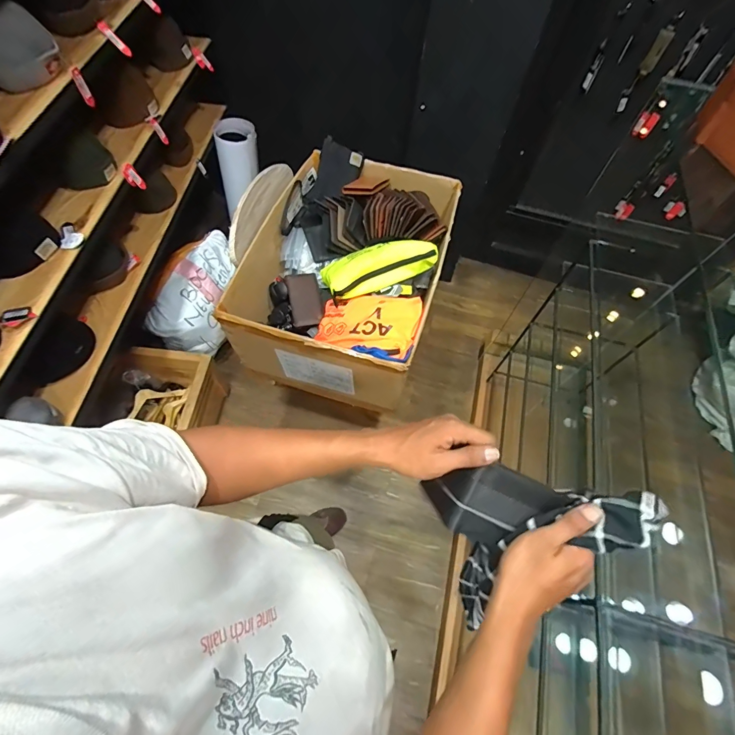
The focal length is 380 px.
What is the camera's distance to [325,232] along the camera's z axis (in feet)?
3.567

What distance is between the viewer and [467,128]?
134.0 cm

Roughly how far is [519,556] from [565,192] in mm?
1583

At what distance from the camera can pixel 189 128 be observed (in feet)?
4.584

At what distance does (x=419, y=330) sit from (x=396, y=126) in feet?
3.400

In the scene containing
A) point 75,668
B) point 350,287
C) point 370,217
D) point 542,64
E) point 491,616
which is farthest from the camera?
point 542,64

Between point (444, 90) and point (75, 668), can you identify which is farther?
point (444, 90)

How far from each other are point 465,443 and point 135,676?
12.95 inches

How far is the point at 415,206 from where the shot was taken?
1043 millimetres

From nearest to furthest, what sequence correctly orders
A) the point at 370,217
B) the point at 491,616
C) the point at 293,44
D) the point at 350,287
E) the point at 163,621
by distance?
the point at 163,621 → the point at 491,616 → the point at 350,287 → the point at 370,217 → the point at 293,44

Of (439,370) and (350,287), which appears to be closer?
(350,287)

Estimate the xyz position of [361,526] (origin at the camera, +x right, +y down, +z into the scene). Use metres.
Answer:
(-0.024, 0.594, 1.429)

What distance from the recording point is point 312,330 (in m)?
1.075

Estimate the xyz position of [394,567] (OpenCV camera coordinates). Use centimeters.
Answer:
(9.7, 71.7, 136.9)

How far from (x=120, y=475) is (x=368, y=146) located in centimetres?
156.6

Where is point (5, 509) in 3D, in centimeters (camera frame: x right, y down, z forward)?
(-20.5, 8.0, 21.6)

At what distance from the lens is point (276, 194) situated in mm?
1114

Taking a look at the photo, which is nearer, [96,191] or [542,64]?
[96,191]

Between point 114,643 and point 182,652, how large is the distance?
4.1 cm

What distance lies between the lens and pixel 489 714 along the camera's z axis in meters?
0.332

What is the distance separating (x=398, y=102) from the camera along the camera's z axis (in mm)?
1459

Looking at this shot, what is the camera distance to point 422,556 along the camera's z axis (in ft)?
4.523

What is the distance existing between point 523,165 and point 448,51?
1.707 ft
